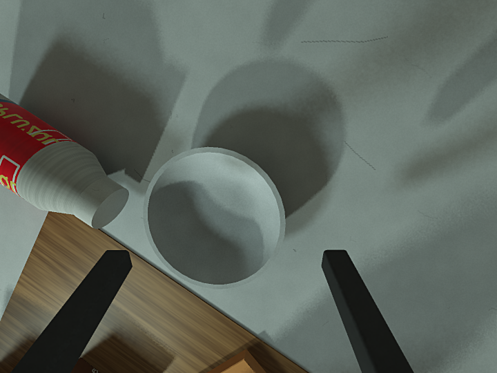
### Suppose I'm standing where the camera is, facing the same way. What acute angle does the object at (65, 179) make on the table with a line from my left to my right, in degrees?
31°

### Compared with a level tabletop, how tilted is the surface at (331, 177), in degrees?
0°

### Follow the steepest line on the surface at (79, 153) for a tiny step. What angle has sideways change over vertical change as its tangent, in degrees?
6°

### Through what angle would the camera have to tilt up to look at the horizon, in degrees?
77°

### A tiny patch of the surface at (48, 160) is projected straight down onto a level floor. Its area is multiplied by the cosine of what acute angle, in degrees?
42°

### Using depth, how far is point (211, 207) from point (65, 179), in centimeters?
8.5 cm

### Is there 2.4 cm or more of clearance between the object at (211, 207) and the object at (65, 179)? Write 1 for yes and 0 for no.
0

